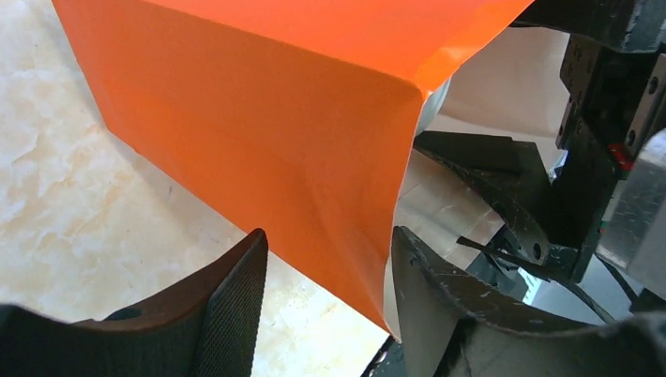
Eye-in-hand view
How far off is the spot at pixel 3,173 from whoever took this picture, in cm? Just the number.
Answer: 26.4
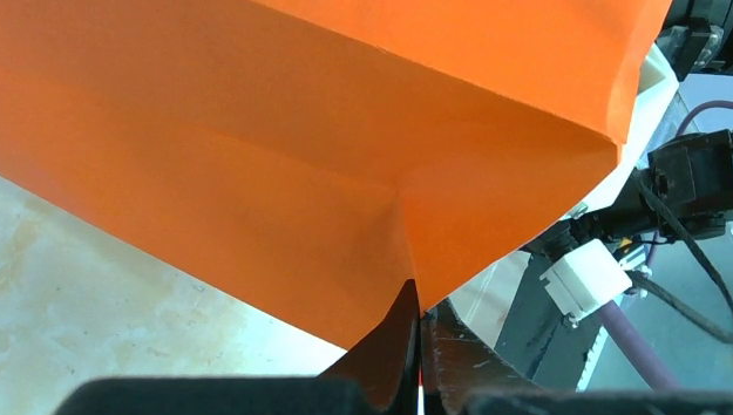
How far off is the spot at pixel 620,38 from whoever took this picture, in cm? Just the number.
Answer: 9.4
